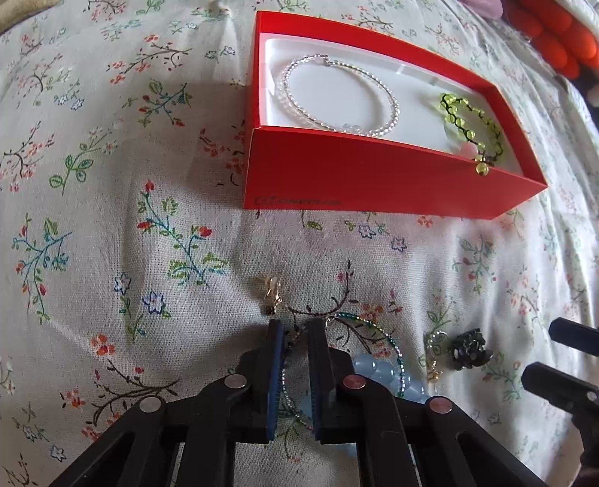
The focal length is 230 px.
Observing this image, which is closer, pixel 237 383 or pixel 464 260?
pixel 237 383

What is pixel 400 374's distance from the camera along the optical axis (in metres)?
0.123

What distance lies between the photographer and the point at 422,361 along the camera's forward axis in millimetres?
129

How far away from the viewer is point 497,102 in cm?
14.5

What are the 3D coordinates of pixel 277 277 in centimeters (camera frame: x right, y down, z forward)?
(-1.0, 1.1, 12.2)

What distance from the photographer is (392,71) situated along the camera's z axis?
136 millimetres

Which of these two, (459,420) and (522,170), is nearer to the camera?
(459,420)

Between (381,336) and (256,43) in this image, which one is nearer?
(256,43)

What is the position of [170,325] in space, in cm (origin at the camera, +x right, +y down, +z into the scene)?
(-5.3, 3.1, 10.2)

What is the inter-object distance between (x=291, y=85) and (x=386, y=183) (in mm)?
64

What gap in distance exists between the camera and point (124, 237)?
0.104 m

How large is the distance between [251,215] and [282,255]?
0.97 inches

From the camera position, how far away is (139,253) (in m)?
0.103

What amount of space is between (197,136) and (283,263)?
0.272ft

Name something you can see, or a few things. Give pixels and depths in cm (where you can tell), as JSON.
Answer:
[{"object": "gold earring", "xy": [273, 295], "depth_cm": 12.0}, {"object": "thin green-beaded bracelet", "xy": [378, 333]}, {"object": "red box", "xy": [374, 184], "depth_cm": 11.5}, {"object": "green bead bracelet", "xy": [467, 120]}, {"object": "pearl bracelet", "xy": [337, 97]}, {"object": "pale blue bead bracelet", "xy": [378, 370]}]

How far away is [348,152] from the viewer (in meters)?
0.092

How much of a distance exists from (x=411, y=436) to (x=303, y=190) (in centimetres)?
10.0

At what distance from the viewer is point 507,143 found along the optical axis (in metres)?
0.143
